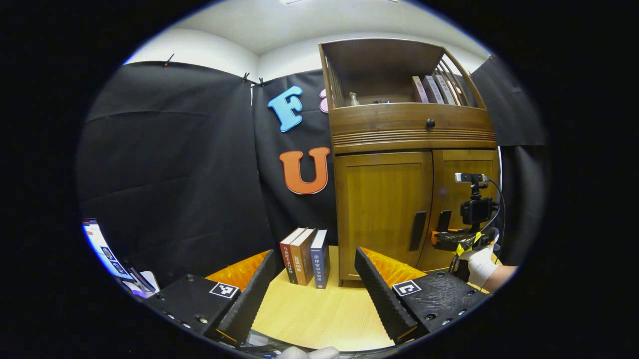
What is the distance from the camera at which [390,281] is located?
8.1cm

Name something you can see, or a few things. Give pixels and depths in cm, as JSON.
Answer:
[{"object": "cabinet", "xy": [415, 150], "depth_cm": 34.9}]

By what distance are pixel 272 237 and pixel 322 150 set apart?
0.725 m

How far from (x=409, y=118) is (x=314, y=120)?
0.613 m

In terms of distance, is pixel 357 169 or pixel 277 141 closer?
pixel 357 169

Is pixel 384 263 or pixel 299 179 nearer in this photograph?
pixel 384 263

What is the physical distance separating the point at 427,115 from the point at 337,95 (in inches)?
12.79

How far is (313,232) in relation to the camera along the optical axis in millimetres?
587

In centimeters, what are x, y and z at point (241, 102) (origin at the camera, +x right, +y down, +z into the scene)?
(-48.3, -58.3, 82.4)

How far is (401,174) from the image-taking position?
374mm

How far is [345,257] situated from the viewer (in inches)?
18.51

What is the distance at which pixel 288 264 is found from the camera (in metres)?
0.523

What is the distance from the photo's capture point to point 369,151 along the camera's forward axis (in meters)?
0.389

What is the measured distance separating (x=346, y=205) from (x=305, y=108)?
28.40 inches

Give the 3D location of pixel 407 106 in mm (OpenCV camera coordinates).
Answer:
(240, -228, 331)

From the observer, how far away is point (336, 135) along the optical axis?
407 mm

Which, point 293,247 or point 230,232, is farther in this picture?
point 230,232

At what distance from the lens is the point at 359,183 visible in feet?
1.356
